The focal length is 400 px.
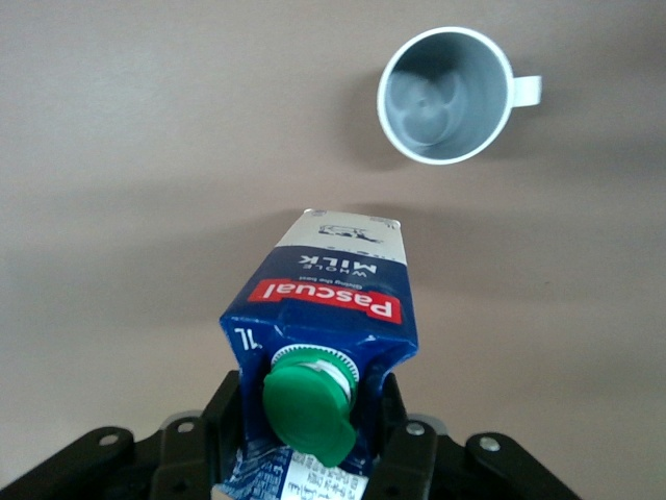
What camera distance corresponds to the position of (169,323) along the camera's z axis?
427 mm

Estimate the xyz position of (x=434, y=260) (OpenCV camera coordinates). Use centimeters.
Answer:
(9.4, 0.6, 38.5)

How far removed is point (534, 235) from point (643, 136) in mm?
117

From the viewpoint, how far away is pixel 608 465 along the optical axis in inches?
17.76

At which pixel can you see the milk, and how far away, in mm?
[324,301], 151 mm

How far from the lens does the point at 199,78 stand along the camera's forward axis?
1.136ft

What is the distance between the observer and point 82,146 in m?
0.372

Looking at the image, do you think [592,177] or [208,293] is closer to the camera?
[592,177]

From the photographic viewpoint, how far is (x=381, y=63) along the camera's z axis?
1.094 ft

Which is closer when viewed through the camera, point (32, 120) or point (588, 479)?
point (32, 120)

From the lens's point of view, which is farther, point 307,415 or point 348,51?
point 348,51

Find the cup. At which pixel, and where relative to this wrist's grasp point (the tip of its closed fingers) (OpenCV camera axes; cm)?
[445, 96], offset (10.2, -19.5, 17.2)

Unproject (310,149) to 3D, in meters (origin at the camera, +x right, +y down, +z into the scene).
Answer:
(-0.023, -0.094, 0.360)

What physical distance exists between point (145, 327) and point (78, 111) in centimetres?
22.0

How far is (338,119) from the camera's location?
35.0 centimetres

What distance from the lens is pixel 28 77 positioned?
1.166 ft

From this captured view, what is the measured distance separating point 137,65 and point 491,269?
0.368 metres

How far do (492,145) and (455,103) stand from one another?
4.9 centimetres

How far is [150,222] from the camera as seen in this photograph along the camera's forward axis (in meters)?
0.392
